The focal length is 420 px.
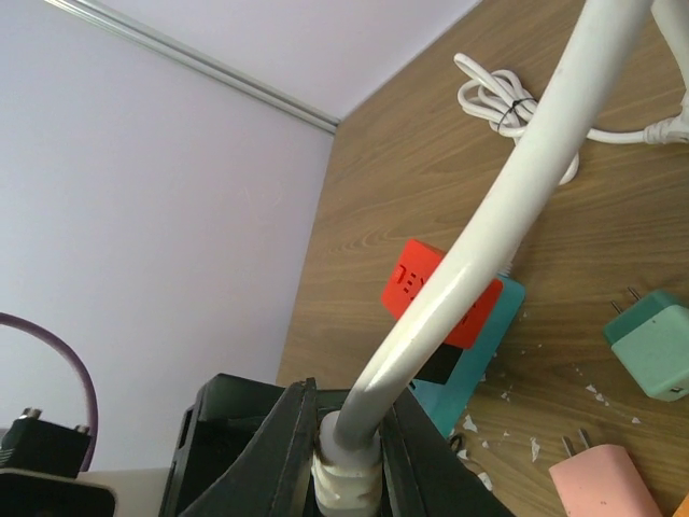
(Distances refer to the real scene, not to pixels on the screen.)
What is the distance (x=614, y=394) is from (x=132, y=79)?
848mm

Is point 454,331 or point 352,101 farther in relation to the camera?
point 352,101

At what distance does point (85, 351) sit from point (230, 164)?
1.366 ft

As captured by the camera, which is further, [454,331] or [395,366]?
[454,331]

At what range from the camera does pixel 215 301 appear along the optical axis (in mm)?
781

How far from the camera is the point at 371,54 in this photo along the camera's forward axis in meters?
0.696

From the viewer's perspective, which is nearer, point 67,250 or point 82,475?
point 82,475

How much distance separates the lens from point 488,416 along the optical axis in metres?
0.331

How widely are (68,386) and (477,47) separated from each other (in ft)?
2.519

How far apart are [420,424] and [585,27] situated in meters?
0.062

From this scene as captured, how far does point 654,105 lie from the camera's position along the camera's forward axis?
0.284 m

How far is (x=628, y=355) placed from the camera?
22.8cm

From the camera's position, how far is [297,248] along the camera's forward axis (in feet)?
2.837

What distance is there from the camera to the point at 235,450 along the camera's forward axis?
6.34 inches

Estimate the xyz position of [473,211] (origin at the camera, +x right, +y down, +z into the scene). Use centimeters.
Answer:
(12.6, -4.8, 41.9)

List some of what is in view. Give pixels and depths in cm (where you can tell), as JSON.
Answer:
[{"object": "white cord", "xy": [484, 226]}, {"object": "teal adapter", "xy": [646, 345], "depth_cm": 22.1}, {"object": "pink adapter", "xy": [603, 479], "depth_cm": 22.1}, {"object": "red block", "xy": [410, 274], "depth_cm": 32.1}]

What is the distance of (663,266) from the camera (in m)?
0.250

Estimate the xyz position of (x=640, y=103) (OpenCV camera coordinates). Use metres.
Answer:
(0.207, -0.110, 0.293)
